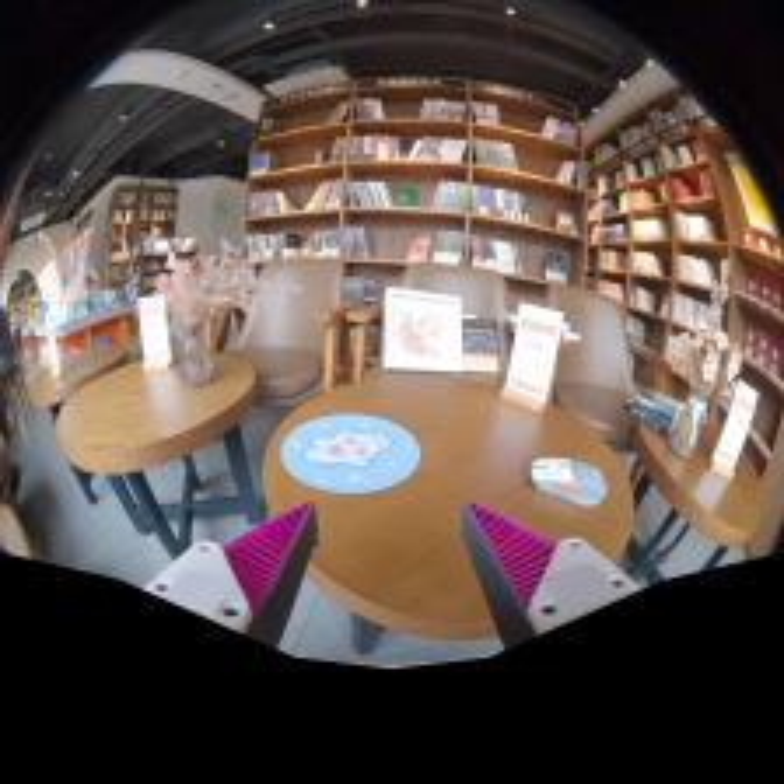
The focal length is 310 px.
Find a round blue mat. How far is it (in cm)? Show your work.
Position in the image: (351, 449)
Endpoints: (281, 453), (418, 453)
Span in pixels = 418 - 281 = 137 px
Physical span: about 20.2 cm
Depth = focal length * physical span / span in pixels = 310 * 20.2 / 137 = 45.7 cm
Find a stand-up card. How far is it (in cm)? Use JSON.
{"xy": [155, 334], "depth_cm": 66.1}
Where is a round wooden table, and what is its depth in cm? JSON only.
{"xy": [421, 526], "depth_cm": 31.7}
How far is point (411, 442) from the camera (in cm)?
47.4
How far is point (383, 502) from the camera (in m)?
0.351
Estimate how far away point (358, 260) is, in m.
2.039
